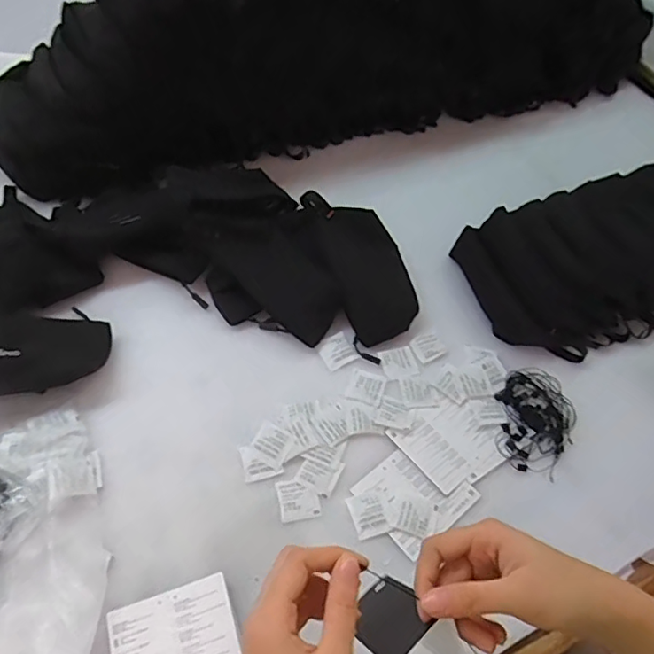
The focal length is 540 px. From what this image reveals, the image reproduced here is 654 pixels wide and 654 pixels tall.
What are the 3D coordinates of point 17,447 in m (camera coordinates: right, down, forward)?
(-0.305, 0.119, 0.527)

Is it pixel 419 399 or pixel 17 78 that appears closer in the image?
pixel 419 399

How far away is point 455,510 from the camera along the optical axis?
539 mm

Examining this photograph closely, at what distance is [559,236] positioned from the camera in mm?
666

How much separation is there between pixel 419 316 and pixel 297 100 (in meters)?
0.376

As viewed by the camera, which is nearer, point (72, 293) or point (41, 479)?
point (41, 479)

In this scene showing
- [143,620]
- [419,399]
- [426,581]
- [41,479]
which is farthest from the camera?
[419,399]

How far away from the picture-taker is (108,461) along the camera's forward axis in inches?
21.27

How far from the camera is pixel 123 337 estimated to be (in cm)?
62.5

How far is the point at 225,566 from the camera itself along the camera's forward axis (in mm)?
498

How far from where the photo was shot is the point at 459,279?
0.693 m

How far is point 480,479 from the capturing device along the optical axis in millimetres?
556

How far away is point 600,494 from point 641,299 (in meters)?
0.268

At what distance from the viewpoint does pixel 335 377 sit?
2.034 ft

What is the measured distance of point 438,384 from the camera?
61.8cm

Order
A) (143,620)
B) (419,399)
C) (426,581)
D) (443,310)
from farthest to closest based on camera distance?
(443,310) → (419,399) → (143,620) → (426,581)

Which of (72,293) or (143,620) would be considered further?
(72,293)

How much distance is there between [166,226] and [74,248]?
0.119m

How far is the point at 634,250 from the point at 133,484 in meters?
0.646

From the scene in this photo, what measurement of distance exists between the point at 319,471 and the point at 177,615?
17.9cm

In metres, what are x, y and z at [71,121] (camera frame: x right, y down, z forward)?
(-0.305, -0.245, 0.639)

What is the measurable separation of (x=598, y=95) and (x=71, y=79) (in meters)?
0.867

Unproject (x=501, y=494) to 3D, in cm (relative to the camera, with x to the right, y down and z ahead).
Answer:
(18.0, 17.3, 55.2)
